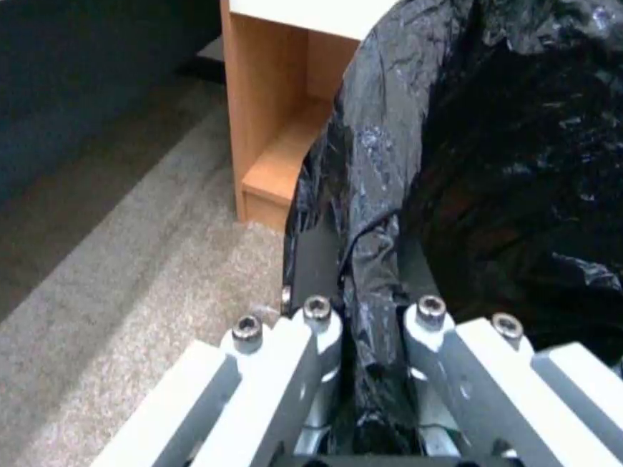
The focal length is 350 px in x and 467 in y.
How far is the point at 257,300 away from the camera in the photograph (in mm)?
535

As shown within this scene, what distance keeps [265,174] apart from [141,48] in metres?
0.23

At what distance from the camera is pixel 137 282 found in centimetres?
54.7

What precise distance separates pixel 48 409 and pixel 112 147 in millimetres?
457

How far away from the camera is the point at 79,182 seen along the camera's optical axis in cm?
68.3

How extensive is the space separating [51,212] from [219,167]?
0.993ft

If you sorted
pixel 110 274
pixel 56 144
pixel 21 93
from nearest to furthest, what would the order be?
pixel 21 93 < pixel 56 144 < pixel 110 274

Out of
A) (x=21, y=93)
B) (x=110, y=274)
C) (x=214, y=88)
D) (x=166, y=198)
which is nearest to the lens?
(x=21, y=93)

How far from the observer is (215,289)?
543mm

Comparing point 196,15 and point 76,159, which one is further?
point 76,159

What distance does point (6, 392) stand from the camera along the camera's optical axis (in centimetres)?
43.8

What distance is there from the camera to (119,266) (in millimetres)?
563

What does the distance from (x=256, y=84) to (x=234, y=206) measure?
182mm

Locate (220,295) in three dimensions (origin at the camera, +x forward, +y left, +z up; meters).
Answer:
(0.538, 0.139, -0.070)

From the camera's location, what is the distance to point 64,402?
433mm

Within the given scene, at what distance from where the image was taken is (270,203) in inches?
23.57

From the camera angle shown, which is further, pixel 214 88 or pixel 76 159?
pixel 214 88

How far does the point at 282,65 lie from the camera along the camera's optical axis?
2.073 feet

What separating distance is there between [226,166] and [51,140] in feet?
1.19

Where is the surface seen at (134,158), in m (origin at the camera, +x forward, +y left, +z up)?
(0.735, 0.370, 0.118)

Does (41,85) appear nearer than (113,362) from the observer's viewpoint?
Yes

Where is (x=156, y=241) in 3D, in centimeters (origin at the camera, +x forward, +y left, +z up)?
(60.0, 26.5, -1.0)

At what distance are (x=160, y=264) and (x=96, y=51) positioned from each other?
0.835ft
